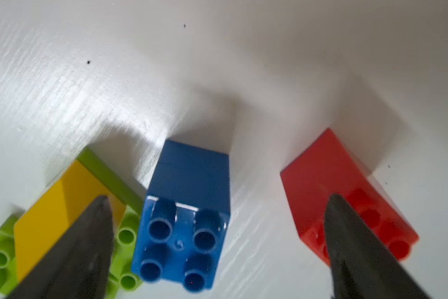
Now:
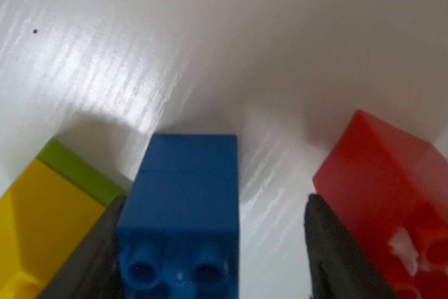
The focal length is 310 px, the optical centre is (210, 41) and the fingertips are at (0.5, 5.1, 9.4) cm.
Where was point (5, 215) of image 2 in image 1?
[54, 200]
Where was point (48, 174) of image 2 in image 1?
[84, 172]
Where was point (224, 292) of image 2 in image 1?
[210, 261]
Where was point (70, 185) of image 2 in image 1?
[100, 183]
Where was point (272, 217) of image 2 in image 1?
[252, 224]
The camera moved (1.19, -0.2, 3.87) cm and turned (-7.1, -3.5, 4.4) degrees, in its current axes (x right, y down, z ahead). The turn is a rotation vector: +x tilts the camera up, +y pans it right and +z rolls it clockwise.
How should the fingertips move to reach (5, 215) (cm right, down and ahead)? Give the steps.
Match in image 1: (54, 200)
Lens distortion: small
With the camera's turn undone = (54, 200) rotated by (7.1, 3.5, -4.4) degrees = (95, 160)
Parallax in x = 95 - 5 = 90 px
Pixels from centre = 95 - 210 = -115 px
Depth = (focal length · move right - pixels from centre · move ahead) / parallax = (310 · 1.19 - (-115) · 3.87) / 90 = (368.9 - (-445.05)) / 90 = 813.95 / 90 = 9.0 cm
Right of the camera ≈ -6.0 cm
Down from the camera ≈ 4.7 cm
From the fingertips = (right, down, depth) - fingertips = (-6.0, 4.7, 9.0) - (0.5, 5.1, 9.4) = (-6.5, -0.4, -0.4) cm
Is that point where the fingertips would close? no
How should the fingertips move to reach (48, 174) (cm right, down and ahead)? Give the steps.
Match in image 1: (84, 172)
Lens distortion: small
With the camera's turn undone = (84, 172) rotated by (7.1, 3.5, -4.4) degrees = (119, 134)
Parallax in x = 119 - 48 = 71 px
Pixels from centre = 119 - 210 = -91 px
Depth = (focal length · move right - pixels from centre · move ahead) / parallax = (310 · 1.19 - (-91) · 3.87) / 71 = (368.9 - (-352.17)) / 71 = 721.07 / 71 = 10.2 cm
Right of the camera ≈ -5.4 cm
Down from the camera ≈ 4.1 cm
From the fingertips = (right, down, depth) - fingertips = (-5.4, 4.1, 10.2) - (0.5, 5.1, 9.4) = (-5.9, -1.0, 0.8) cm
Is that point where the fingertips would close? no
